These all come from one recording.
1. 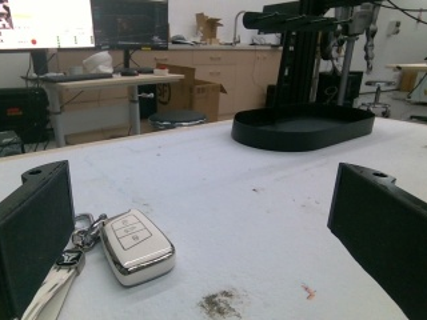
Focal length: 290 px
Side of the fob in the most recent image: left.
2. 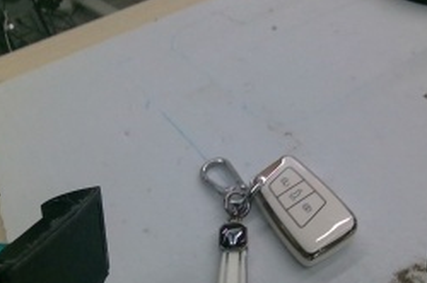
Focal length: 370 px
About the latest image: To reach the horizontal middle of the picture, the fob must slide left.
